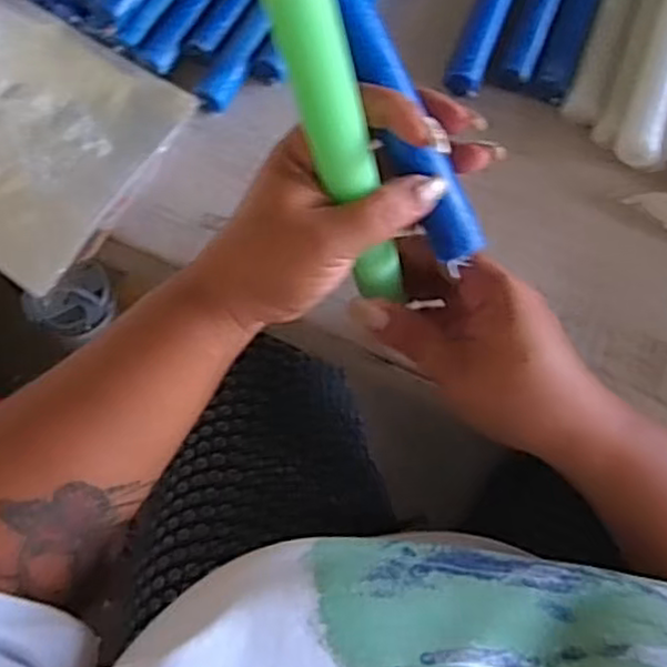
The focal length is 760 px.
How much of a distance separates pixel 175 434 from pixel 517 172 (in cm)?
25.8

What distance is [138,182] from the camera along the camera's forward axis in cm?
44.8

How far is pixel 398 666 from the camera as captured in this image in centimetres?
25.9

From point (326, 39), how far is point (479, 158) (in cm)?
10.6

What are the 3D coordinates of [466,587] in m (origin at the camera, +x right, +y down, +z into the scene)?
(0.048, 0.091, 0.294)

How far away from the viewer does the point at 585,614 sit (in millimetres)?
293

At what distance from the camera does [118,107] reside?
1.502ft

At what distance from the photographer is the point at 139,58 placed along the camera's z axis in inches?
18.29

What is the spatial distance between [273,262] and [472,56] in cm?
23.7

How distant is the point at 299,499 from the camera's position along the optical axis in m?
0.567

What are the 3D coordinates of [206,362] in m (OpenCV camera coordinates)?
(-0.059, 0.011, 0.344)

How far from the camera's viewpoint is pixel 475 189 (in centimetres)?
45.9

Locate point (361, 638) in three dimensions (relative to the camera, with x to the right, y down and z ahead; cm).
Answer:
(0.8, 9.9, 26.5)

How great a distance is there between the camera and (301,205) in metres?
0.310

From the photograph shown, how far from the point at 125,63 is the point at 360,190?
9.52 inches

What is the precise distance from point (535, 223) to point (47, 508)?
30.7 cm

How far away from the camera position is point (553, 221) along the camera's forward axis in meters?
0.451
